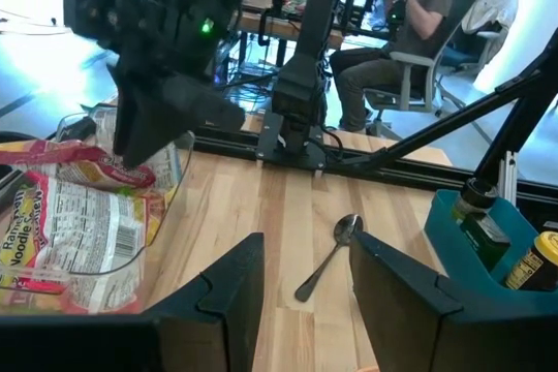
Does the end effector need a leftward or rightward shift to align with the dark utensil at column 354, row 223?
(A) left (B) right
(B)
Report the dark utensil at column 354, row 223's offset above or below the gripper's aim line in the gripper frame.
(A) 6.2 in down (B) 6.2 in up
(A)
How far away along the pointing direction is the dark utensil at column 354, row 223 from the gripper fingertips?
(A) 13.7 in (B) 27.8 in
(A)
